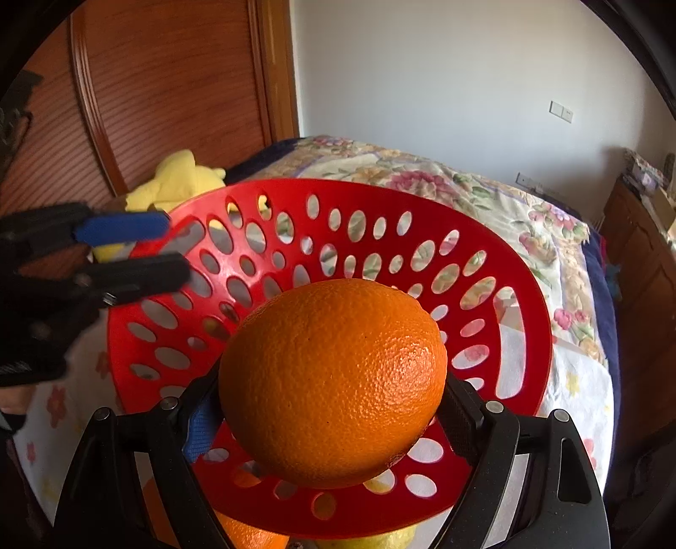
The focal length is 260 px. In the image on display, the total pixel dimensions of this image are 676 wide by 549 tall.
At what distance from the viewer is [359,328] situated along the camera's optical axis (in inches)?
2.80

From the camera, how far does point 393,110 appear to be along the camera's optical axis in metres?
1.50

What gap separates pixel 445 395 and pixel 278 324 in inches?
2.62

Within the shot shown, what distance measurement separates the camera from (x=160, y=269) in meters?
0.09

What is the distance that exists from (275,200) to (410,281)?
13.0 centimetres

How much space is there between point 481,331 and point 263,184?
19.5cm

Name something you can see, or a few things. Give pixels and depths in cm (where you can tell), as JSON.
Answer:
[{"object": "lemon", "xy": [380, 539]}, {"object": "large orange", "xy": [334, 380], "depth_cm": 6.5}]

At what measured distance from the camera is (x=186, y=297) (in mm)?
168

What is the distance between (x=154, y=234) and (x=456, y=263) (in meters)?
0.20

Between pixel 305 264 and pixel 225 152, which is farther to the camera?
pixel 225 152

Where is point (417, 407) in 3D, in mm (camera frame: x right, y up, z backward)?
(27, -40, -71)

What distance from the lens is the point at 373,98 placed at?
149.6 cm

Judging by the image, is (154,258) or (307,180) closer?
(154,258)

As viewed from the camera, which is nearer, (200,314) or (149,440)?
(149,440)

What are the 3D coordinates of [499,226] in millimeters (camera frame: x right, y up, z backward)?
(559, 175, -726)

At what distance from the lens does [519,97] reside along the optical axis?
965mm

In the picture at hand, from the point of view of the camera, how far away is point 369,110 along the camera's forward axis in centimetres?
158.3

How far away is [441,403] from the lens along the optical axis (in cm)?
8.7
